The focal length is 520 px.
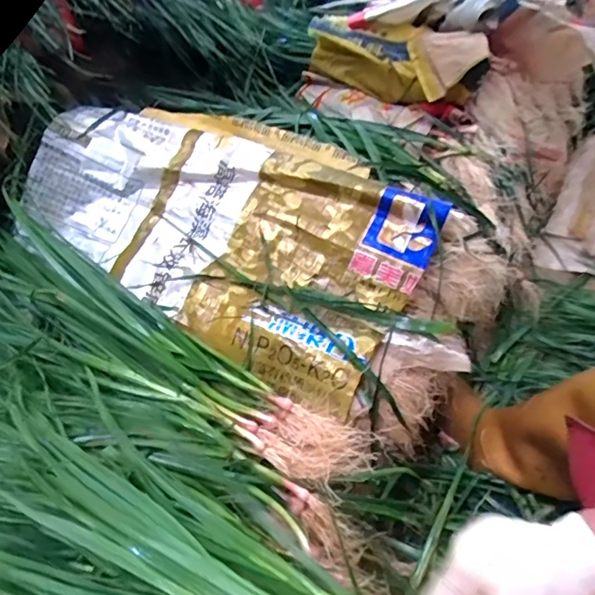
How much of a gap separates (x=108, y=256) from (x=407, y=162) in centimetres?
51.7

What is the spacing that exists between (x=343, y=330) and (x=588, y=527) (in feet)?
1.194

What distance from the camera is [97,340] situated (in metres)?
0.683

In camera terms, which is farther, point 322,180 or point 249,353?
point 322,180

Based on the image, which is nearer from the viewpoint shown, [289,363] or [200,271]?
[289,363]

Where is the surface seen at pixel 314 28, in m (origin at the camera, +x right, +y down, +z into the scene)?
(0.032, -0.504, 0.967)

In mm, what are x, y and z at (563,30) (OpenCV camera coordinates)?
(457, -458, 886)

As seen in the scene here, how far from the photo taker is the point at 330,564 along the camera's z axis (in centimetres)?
55.5

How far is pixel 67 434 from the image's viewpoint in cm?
59.0

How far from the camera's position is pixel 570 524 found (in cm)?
35.9

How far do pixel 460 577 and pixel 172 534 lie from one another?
239mm

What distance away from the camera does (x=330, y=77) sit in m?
1.035

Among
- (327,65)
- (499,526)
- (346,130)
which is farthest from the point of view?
(327,65)

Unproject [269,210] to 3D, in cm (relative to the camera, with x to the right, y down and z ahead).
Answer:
(-4.0, -12.8, 75.6)

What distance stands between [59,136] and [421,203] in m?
0.541

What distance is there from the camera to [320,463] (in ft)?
1.966

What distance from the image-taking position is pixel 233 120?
851mm

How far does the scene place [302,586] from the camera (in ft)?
1.317

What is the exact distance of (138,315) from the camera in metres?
0.678

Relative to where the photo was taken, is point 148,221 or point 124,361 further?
point 148,221

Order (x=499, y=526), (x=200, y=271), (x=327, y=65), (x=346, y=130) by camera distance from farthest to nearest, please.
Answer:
(x=327, y=65), (x=346, y=130), (x=200, y=271), (x=499, y=526)

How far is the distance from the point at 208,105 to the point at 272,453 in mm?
606

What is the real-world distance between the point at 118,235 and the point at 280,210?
0.258m
